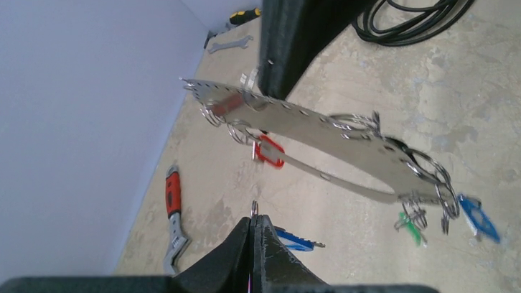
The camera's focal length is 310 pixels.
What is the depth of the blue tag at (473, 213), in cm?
29.2
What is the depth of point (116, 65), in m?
0.717
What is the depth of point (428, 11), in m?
0.428
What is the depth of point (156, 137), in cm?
78.7
